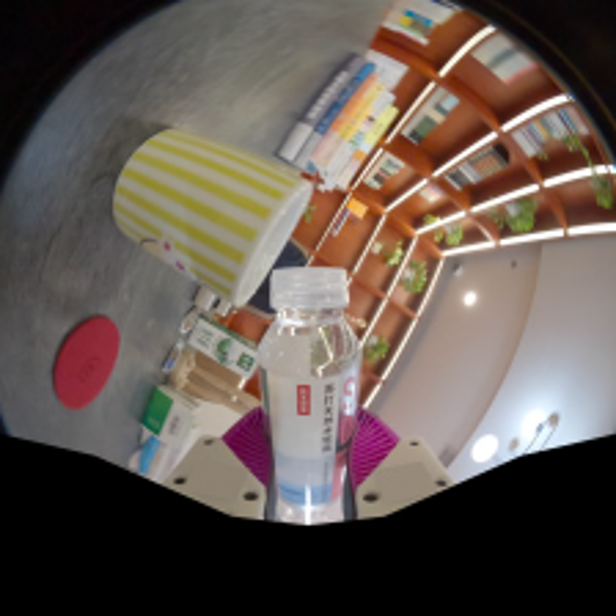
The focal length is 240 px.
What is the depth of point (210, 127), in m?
0.125
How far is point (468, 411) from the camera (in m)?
1.381
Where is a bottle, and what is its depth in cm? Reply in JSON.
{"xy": [312, 386], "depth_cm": 9.3}
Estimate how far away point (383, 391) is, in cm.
248.2
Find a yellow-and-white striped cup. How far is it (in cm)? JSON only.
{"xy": [213, 210], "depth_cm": 8.6}
